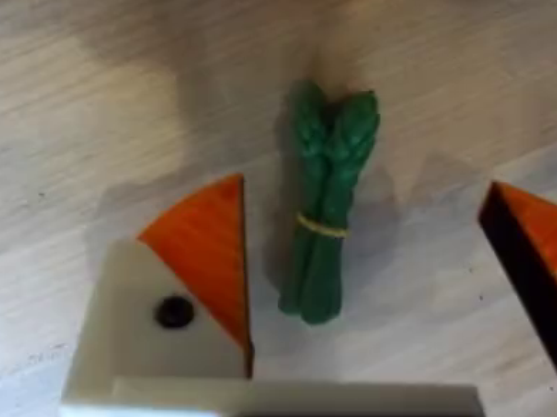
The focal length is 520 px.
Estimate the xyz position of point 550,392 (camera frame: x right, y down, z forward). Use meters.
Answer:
(0.150, 0.102, 0.300)

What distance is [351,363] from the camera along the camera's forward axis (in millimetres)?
257

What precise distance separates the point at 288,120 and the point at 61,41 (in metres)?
0.096

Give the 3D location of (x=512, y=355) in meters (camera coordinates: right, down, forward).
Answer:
(0.123, 0.078, 0.287)

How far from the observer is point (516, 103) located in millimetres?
257

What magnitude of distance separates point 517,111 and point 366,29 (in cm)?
8.8

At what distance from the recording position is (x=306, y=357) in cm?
25.0

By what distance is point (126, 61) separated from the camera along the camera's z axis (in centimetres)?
20.1

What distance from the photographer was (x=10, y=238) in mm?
199

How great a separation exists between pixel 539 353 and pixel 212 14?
0.244 meters

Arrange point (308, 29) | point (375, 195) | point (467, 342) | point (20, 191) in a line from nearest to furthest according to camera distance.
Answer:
point (20, 191) < point (308, 29) < point (375, 195) < point (467, 342)

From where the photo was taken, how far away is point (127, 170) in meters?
0.208

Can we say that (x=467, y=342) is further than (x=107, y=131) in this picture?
Yes

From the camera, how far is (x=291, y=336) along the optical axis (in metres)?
0.245

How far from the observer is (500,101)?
10.02 inches

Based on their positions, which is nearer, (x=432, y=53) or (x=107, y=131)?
(x=107, y=131)

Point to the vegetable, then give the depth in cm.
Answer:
[325, 205], 21.6 cm

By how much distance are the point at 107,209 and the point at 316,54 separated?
11.0 centimetres
